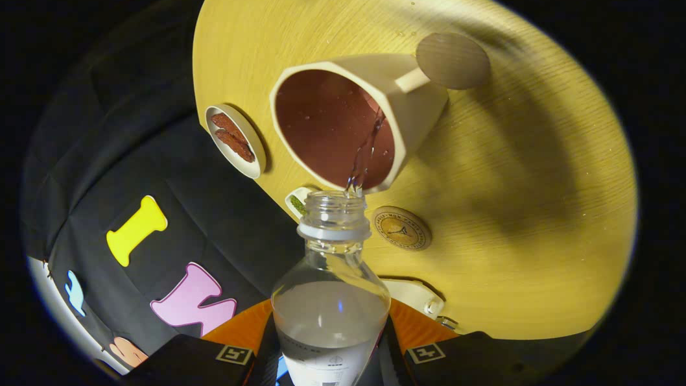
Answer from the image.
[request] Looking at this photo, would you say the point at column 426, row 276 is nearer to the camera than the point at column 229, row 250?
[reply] Yes
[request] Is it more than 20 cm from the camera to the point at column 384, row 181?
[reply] No
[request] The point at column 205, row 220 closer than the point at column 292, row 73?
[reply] No
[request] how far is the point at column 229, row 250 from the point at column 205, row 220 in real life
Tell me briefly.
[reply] That's roughly 13.9 cm.
